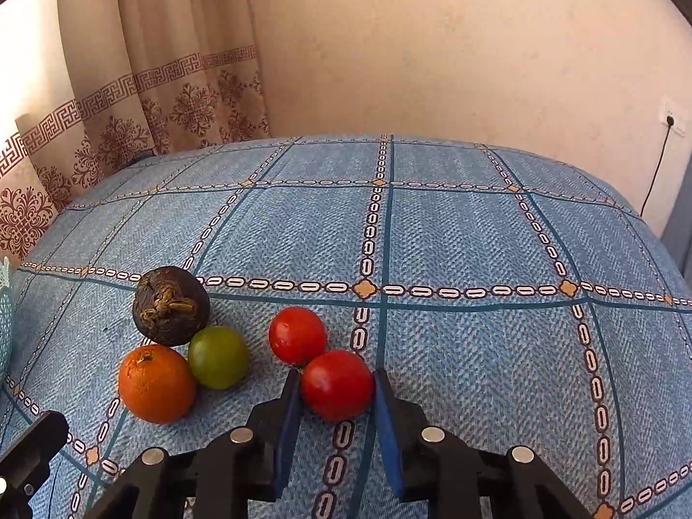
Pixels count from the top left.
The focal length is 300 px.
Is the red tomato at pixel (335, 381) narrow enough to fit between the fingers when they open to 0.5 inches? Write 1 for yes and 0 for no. 0
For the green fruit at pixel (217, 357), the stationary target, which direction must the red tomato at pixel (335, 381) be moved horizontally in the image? left
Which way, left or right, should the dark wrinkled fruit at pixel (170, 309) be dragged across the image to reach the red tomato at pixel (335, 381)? right
